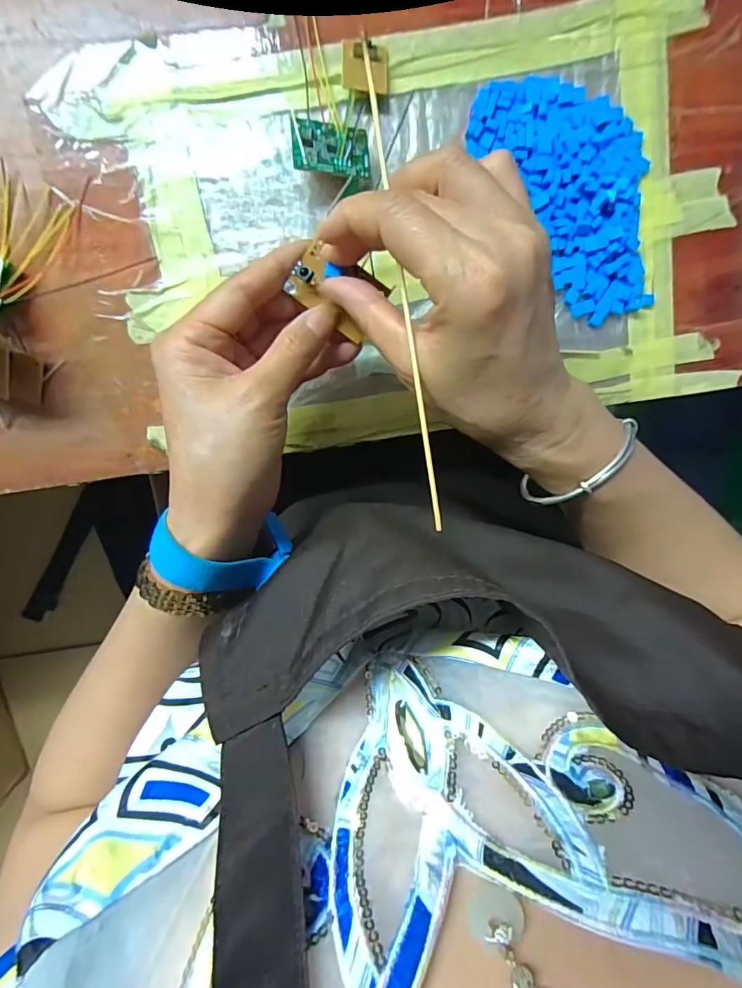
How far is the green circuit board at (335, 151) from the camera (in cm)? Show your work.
Opposite edges: (291, 141), (369, 155)
True span ≈ 4.4 cm
Apparent span = √((369 − 291)² + (155 − 141)²) = 79 px
Focal length ≈ 470 px
Depth = focal length × true span / apparent span = 470 × 4.4 / 79 = 26.2 cm
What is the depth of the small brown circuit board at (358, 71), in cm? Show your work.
Opposite edges: (361, 40), (361, 93)
True span ≈ 3.0 cm
Apparent span = 93 − 40 = 53 px
Depth = focal length × true span / apparent span = 470 × 3.0 / 53 = 26.6 cm
